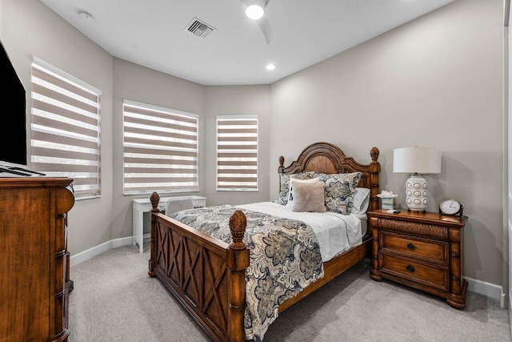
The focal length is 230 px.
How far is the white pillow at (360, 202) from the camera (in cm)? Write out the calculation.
Endpoints: (362, 187), (359, 214)
Physical size ≈ 35.0 cm
Apparent size = √((362 - 359)² + (214 - 187)²) = 27 px
Depth = focal length × physical size / apparent size = 230 × 35.0 / 27 = 298.1 cm
